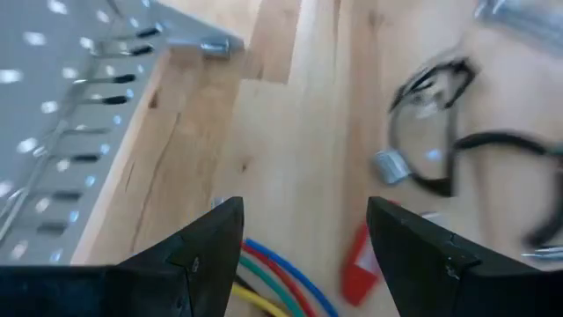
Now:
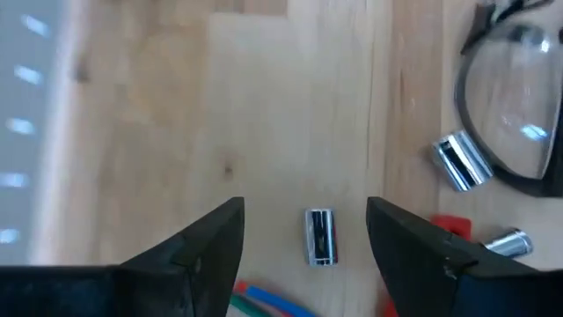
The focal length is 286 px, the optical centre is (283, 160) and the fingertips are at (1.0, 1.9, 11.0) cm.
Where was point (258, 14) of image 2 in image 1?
[270, 81]
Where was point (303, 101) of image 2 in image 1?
[294, 130]
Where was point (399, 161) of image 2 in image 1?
[354, 166]
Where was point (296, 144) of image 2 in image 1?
[289, 153]
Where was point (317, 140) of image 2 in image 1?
[302, 151]
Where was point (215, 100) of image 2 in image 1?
[239, 126]
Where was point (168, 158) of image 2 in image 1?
[204, 158]
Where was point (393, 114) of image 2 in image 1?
[350, 139]
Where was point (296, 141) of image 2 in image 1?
[289, 151]
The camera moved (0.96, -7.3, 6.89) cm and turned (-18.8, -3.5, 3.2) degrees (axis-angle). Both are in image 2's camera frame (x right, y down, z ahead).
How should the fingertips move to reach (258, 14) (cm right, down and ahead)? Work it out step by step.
Match in image 1: (270, 81)
Lens distortion: small
Corrected for the turn = (270, 81) rotated by (18.8, 3.5, -3.2) degrees = (279, -34)
Shift in y = -34 - 14 = -48 px
Pixels from centre = -34 - 160 = -194 px
Depth = (focal length * move down - pixels from centre * move ahead) / shift = (286 * (-7.3) - (-194) * 6.89) / (-48) = (-2087.8 - (-1336.66)) / (-48) = -751.14 / (-48) = 15.6 cm
Right of the camera = (x - centre x) * depth / focal length = (258 - 283) * 15.6 / 286 = -1.4 cm
Down from the camera = (y - centre y) * depth / focal length = (14 - 160) * 15.6 / 286 = -8.0 cm
From the fingertips = (right, down, depth) - fingertips = (-1.4, -8.0, 15.6) - (1.0, 1.9, 11.0) = (-2.4, -9.9, 4.6) cm
If I closed now, would that point be between the fingertips? no
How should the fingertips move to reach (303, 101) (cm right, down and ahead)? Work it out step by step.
Match in image 1: (294, 130)
Lens distortion: small
Corrected for the turn = (294, 130) rotated by (18.8, 3.5, -3.2) degrees = (309, 26)
Shift in y = 26 - 101 = -75 px
Pixels from centre = 26 - 160 = -134 px
Depth = (focal length * move down - pixels from centre * move ahead) / shift = (286 * (-7.3) - (-134) * 6.89) / (-75) = (-2087.8 - (-923.26)) / (-75) = -1164.54 / (-75) = 15.5 cm
Right of the camera = (x - centre x) * depth / focal length = (303 - 283) * 15.5 / 286 = 1.1 cm
Down from the camera = (y - centre y) * depth / focal length = (101 - 160) * 15.5 / 286 = -3.2 cm
From the fingertips = (right, down, depth) - fingertips = (1.1, -3.2, 15.5) - (1.0, 1.9, 11.0) = (0.1, -5.1, 4.5) cm
If I closed now, would that point be between the fingertips? no
